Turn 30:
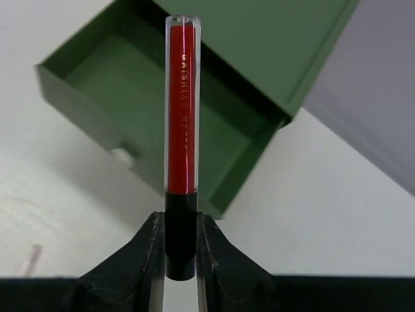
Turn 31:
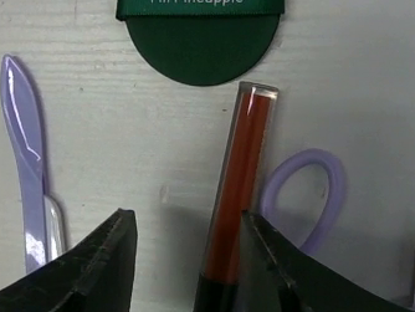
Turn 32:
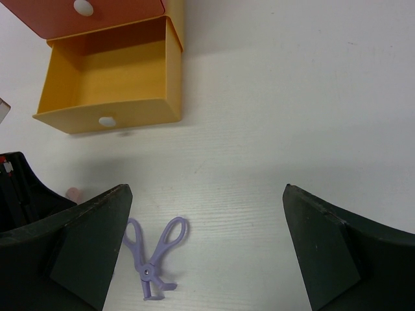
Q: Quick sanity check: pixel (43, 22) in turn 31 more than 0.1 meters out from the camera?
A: yep
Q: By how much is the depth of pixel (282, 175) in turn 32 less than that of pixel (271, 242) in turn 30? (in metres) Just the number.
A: 0.230
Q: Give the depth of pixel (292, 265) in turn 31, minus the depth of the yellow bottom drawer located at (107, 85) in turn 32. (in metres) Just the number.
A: -0.299
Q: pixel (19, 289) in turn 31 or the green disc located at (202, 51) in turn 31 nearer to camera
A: pixel (19, 289) in turn 31
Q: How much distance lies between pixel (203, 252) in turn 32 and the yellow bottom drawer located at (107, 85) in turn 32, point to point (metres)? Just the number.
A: 0.288
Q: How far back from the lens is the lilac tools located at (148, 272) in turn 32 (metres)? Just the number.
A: 0.278
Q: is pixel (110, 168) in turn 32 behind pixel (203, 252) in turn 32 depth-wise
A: yep
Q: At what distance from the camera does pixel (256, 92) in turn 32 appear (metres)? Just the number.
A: 0.337
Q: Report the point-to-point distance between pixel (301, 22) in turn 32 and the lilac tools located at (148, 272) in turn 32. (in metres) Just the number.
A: 0.382
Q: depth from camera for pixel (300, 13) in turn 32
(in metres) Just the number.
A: 0.365
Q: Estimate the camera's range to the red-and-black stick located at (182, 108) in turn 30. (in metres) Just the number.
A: 0.126
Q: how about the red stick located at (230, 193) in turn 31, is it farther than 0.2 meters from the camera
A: nope
